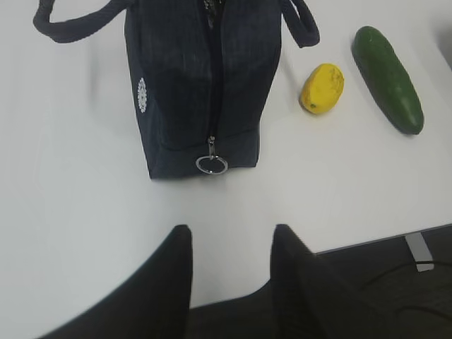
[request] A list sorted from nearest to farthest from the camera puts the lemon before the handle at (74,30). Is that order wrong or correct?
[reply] wrong
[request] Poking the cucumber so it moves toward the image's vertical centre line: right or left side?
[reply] right
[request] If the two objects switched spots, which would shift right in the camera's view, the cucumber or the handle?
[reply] the handle
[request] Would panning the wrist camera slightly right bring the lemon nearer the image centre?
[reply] yes
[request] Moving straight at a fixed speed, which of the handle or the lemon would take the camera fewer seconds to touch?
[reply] the handle
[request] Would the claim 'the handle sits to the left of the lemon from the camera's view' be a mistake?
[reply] no
